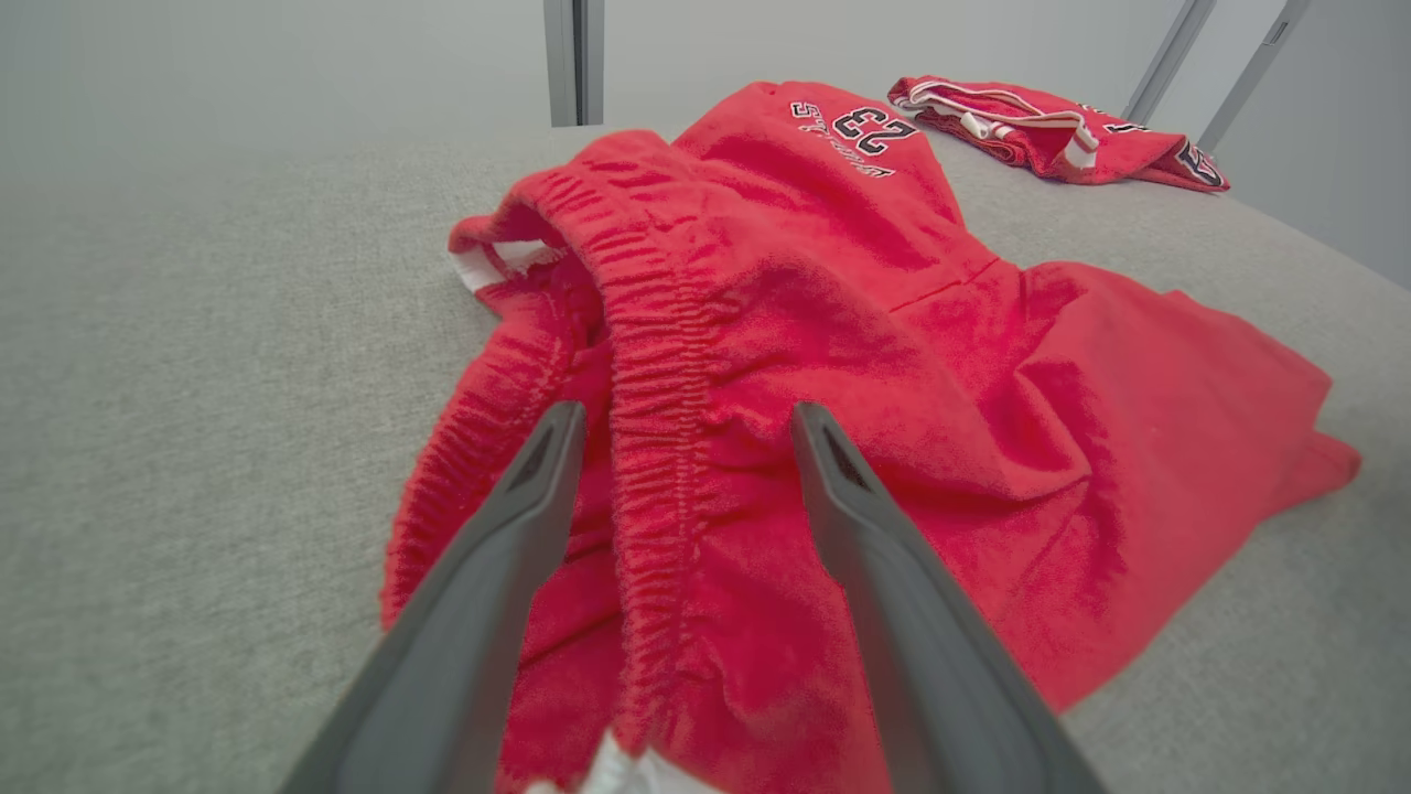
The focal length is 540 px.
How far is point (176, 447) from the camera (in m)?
0.14
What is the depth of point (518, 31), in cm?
56.2
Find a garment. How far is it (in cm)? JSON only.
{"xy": [1045, 133], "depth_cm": 35.7}
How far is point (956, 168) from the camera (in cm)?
34.6
